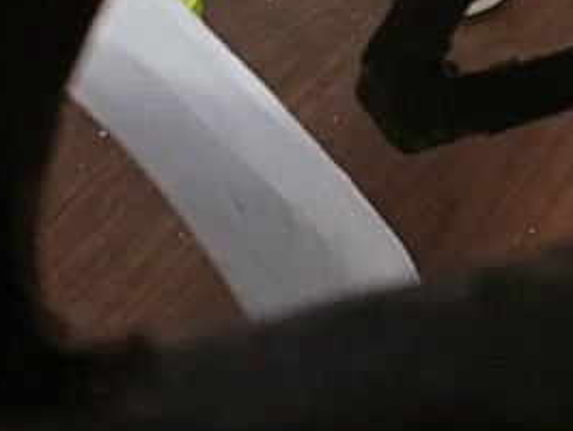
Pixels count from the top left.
What's the camera depth reading for the spot at pixel (390, 126)?
4.6 inches
At what distance from the camera does the spot at pixel (347, 46) appear?
21.3 inches
Which is nearer to us in this shot, the spot at pixel (158, 225) or the spot at pixel (250, 31)?
the spot at pixel (158, 225)
The spot at pixel (205, 309) further away than the spot at pixel (337, 14)?
no
